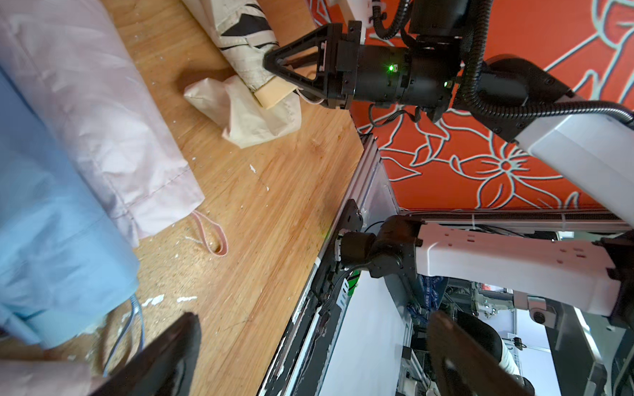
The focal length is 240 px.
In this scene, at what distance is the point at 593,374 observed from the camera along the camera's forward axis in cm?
44.0

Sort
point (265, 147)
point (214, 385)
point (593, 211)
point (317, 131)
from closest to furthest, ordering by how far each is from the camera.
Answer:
point (214, 385)
point (265, 147)
point (317, 131)
point (593, 211)

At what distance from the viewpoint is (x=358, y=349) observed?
1.669ft

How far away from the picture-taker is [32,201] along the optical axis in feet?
0.401

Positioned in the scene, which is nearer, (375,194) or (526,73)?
(526,73)

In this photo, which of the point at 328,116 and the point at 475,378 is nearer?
the point at 475,378

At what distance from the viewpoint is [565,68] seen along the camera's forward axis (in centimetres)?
40.6

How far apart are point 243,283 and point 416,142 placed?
0.510m

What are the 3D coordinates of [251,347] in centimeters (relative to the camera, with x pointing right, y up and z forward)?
(-7.7, -16.4, 29.1)

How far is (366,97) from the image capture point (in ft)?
0.886

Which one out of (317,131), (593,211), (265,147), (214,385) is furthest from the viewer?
(593,211)

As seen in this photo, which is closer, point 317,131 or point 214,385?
point 214,385

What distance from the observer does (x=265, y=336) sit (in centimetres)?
31.0

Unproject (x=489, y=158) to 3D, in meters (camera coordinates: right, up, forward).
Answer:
(0.394, 0.085, 0.557)

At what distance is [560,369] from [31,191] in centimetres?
89.5

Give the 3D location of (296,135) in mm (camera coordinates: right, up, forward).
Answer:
(-32, 93, 378)

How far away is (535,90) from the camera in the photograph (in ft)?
0.715

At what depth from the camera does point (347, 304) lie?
0.481 metres

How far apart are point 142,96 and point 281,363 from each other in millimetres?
331

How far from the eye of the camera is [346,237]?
17.47 inches

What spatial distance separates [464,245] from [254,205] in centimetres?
30.0

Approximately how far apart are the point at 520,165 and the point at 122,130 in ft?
2.283

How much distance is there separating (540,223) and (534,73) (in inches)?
20.39
